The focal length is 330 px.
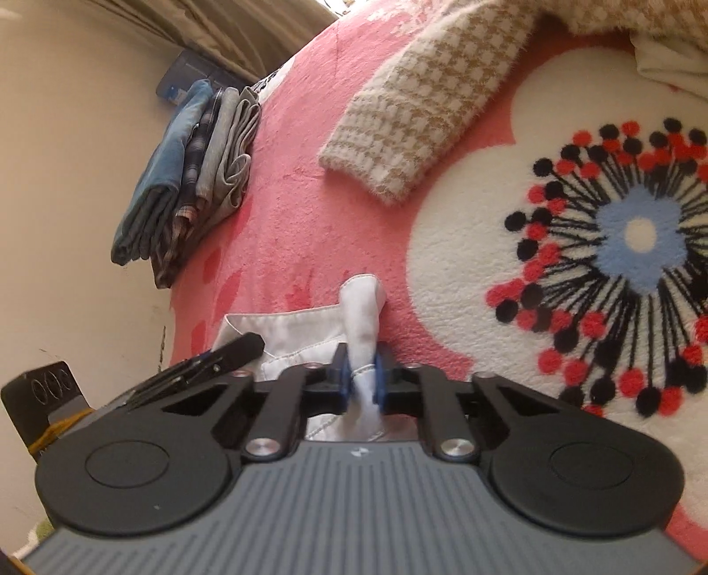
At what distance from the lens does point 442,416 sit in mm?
71

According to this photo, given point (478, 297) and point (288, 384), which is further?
point (478, 297)

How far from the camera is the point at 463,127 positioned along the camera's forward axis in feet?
0.52

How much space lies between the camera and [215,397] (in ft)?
0.26

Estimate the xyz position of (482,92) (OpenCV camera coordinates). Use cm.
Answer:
(6.7, -10.8, 14.7)

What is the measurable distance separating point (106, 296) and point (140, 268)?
0.17m

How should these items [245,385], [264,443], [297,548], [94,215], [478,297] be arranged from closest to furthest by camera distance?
[297,548], [264,443], [245,385], [478,297], [94,215]

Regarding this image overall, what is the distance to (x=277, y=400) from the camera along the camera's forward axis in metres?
0.08

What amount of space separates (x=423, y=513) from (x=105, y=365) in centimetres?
118.3

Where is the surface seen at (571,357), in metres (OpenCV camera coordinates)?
(0.075, 0.024, 0.098)

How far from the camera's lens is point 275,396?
3.15 inches

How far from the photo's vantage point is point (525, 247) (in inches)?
4.85

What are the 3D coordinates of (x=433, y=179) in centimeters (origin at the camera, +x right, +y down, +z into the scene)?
(4.0, -6.0, 16.8)

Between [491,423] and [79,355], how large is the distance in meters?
1.19

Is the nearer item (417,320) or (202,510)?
(202,510)

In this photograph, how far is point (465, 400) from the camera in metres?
0.08

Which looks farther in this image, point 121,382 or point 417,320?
point 121,382

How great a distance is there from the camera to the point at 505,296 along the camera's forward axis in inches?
4.87

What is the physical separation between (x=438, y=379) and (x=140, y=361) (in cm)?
116.8

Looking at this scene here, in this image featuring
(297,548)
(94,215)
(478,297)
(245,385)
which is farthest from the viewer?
(94,215)

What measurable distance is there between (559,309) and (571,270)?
0.02m

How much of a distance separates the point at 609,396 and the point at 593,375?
10 millimetres

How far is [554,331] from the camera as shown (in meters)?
0.10
